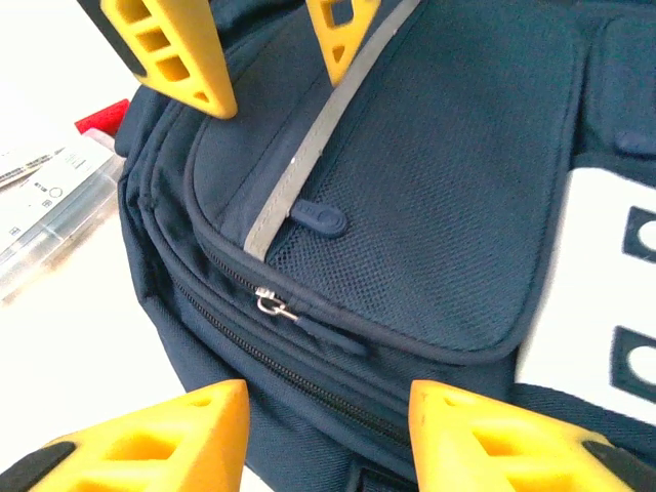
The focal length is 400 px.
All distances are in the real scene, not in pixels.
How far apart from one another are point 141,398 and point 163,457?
152 millimetres

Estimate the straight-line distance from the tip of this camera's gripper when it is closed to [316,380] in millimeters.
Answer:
62

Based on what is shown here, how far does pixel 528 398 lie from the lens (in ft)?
0.46

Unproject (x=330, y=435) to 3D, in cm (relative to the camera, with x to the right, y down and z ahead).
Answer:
(0.1, 7.0, 15.3)

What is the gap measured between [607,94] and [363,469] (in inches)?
8.45

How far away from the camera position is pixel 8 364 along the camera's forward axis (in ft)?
0.69

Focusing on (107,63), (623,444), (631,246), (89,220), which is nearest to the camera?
(623,444)

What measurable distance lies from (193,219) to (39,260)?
140 millimetres

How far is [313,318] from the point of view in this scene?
145 millimetres

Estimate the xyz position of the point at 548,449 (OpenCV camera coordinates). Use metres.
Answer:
(0.035, 0.032, 0.064)

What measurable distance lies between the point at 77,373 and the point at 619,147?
29.2cm

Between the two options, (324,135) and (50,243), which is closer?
(324,135)

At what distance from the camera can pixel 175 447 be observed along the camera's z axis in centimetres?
7.1

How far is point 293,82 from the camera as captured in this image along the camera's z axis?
7.57 inches

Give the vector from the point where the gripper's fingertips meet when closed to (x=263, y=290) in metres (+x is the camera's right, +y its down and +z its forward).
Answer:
(-0.024, -0.021, 0.054)

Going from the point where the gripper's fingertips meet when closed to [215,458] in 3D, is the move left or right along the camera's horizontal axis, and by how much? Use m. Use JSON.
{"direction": "left", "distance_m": 0.020}

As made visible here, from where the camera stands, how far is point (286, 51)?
20.1 centimetres

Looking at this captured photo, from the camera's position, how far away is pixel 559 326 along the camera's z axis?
15.2cm

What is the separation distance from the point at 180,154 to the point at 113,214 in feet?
0.31

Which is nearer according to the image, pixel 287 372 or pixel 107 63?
pixel 287 372

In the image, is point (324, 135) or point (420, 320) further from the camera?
point (324, 135)

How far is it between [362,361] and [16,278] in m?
0.21

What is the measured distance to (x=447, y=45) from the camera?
0.21 metres

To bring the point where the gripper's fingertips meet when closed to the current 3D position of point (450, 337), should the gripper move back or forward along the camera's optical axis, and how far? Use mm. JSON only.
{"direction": "forward", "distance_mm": 45}

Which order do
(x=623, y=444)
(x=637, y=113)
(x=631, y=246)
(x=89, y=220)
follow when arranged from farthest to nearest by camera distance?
1. (x=89, y=220)
2. (x=637, y=113)
3. (x=631, y=246)
4. (x=623, y=444)

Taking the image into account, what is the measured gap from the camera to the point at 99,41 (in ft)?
1.03

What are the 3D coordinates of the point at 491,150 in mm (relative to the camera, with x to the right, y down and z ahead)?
(74, -45, 182)
